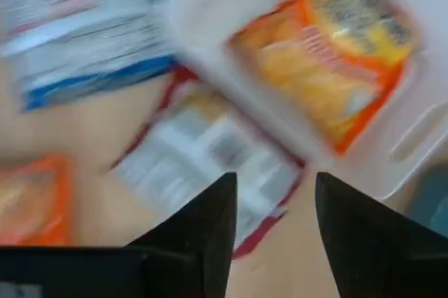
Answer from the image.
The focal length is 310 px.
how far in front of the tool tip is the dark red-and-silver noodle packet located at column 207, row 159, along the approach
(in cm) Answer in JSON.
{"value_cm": 12.3}
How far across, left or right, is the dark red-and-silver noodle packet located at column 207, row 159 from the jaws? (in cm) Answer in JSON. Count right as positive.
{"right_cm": -4.1}
